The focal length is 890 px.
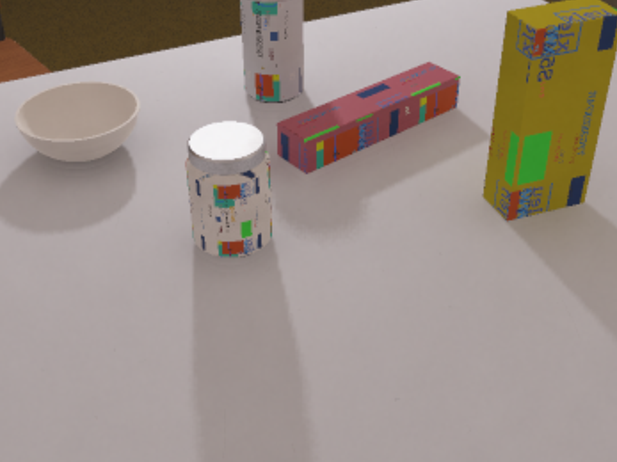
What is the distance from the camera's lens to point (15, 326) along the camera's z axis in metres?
0.69

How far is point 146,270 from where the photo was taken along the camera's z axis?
739 mm

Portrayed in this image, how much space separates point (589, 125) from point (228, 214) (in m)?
0.31

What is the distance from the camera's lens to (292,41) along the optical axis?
0.93 m

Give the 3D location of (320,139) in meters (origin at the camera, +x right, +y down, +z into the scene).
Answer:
(0.012, -0.087, 0.846)

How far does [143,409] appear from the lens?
616mm

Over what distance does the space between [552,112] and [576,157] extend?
0.06m

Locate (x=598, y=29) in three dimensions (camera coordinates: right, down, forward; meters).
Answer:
(0.225, -0.157, 0.707)

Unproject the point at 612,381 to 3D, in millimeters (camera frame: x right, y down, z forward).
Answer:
(213, 105, 639)

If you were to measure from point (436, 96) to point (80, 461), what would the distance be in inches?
21.01

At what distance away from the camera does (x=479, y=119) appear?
939mm

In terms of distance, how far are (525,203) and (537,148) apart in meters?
0.06

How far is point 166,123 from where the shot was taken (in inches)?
37.00

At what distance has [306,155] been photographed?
84.4cm

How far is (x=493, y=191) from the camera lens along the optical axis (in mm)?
802

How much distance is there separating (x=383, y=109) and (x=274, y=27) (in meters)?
0.14

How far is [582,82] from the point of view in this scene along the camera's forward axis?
0.73 metres

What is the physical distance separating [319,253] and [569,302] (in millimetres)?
204
